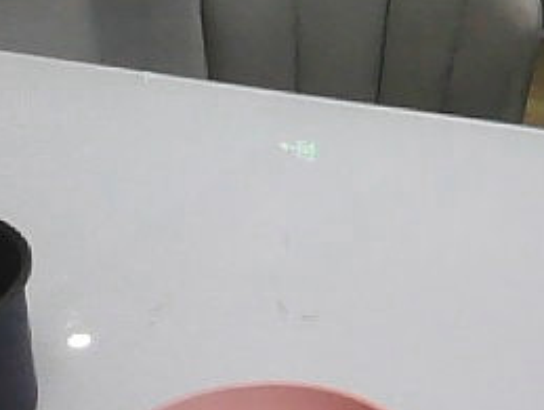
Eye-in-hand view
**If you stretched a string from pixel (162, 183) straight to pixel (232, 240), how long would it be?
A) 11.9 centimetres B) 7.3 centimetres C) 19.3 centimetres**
A) 11.9 centimetres

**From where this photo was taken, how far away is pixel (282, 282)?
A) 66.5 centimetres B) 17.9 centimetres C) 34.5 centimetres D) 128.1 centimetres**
A) 66.5 centimetres

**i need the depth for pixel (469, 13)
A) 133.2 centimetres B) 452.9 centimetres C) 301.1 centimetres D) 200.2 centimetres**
A) 133.2 centimetres

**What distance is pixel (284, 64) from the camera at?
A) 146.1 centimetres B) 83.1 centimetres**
A) 146.1 centimetres

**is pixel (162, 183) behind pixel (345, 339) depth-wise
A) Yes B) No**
A) Yes

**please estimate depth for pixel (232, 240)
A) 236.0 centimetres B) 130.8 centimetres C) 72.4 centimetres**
C) 72.4 centimetres

